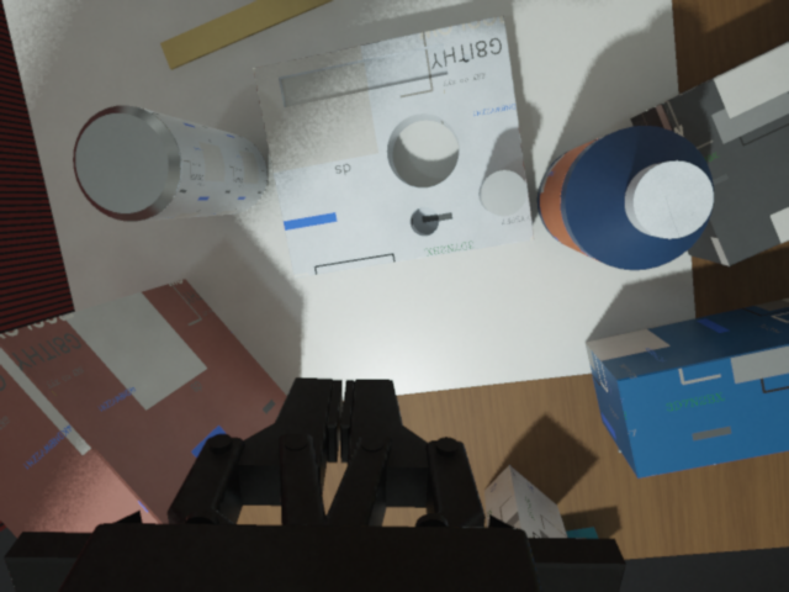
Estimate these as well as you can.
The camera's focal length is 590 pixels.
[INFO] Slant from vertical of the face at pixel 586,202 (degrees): 35
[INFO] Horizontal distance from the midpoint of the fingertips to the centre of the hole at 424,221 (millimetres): 35
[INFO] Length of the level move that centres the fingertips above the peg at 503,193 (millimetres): 72
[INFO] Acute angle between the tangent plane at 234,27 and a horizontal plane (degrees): 0
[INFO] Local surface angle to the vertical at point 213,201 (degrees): 0
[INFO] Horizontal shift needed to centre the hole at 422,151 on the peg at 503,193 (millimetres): 52
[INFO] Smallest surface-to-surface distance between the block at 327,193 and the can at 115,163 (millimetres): 12
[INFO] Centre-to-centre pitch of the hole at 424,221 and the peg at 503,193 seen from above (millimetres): 47
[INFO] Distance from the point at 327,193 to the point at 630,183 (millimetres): 185
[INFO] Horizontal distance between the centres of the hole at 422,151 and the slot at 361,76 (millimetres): 57
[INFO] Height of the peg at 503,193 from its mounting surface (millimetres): 44
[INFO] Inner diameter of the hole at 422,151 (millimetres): 44
